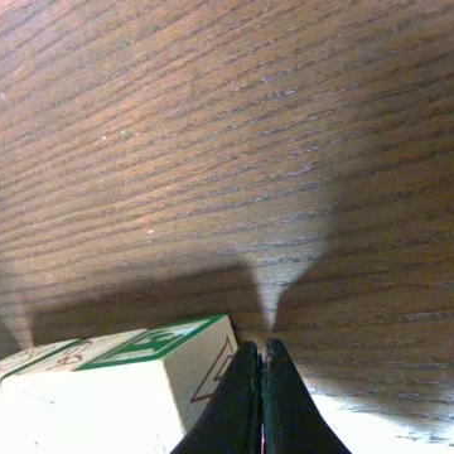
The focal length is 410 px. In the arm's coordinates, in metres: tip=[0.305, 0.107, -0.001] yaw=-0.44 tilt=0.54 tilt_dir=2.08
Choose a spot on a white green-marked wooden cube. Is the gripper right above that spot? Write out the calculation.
White green-marked wooden cube: at (121, 405)
Going straight down, the gripper lands at: (271, 357)
Error right in the picture: about -0.023 m
Error up in the picture: about -0.004 m
Picture right, in the arm's axes = (cos(yaw), sin(yaw)) = (cos(-0.44), sin(-0.44)) = (0.905, -0.426)
Picture up, in the arm's axes = (-sin(yaw), cos(yaw)) = (0.426, 0.905)
Move = error right * picture right + error up * picture up = -0.023 * (0.905, -0.426) + (-0.004) * (0.426, 0.905) = (-0.023, 0.006) m
New position = tip + move = (0.305, 0.107) + (-0.023, 0.006) = (0.282, 0.113) m
Distance to move = sqrt((-0.023)^2 + 0.006^2) = 0.024 m
Lined up (within 0.02 m)? 0.024 >= 0.02, so no
